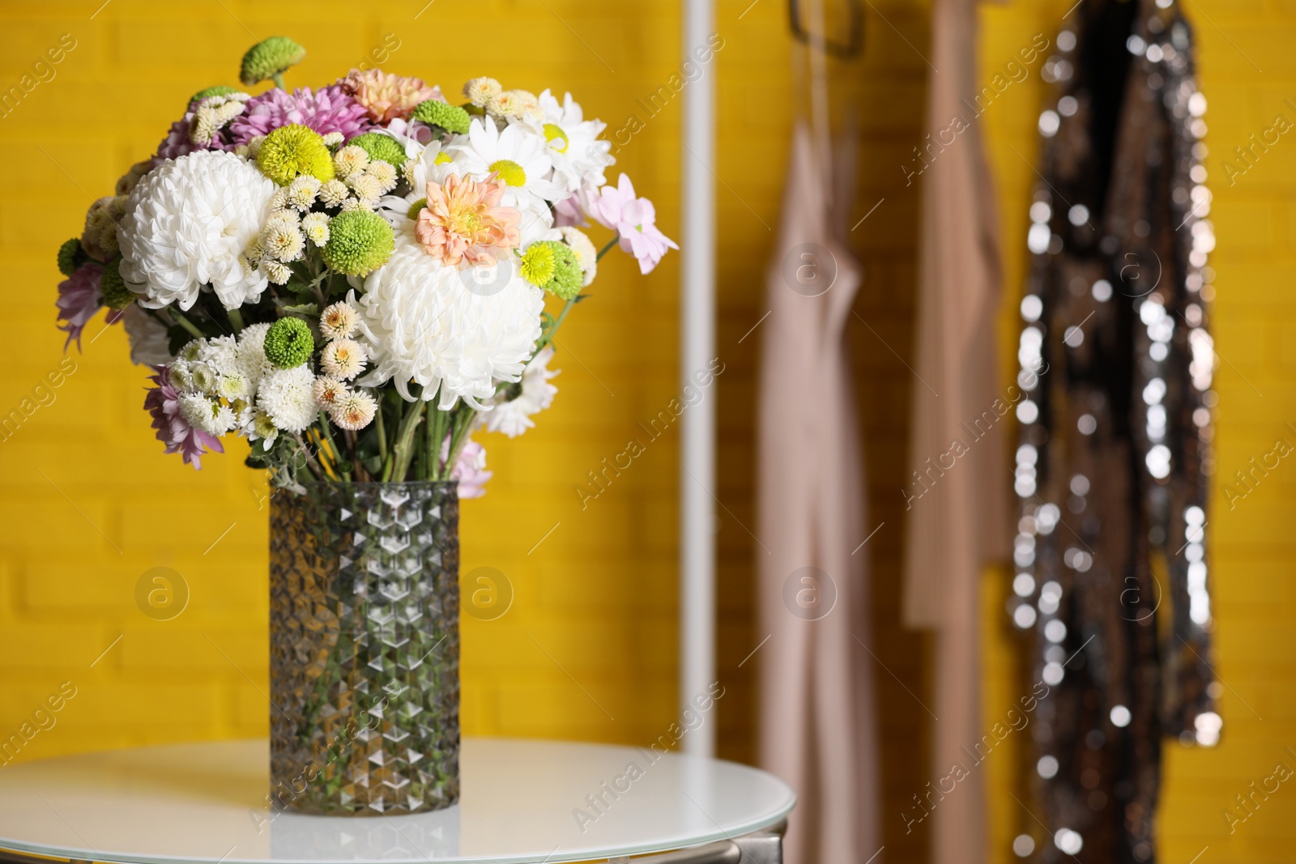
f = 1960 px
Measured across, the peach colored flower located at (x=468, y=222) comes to 6.0 centimetres.
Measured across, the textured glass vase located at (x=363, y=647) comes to 11.9 centimetres.
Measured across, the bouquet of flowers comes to 36.8 centimetres.
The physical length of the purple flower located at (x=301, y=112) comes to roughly 8.3 centimetres.
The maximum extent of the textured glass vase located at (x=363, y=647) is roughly 21.0 centimetres.
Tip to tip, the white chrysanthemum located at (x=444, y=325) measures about 11.5 centimetres.
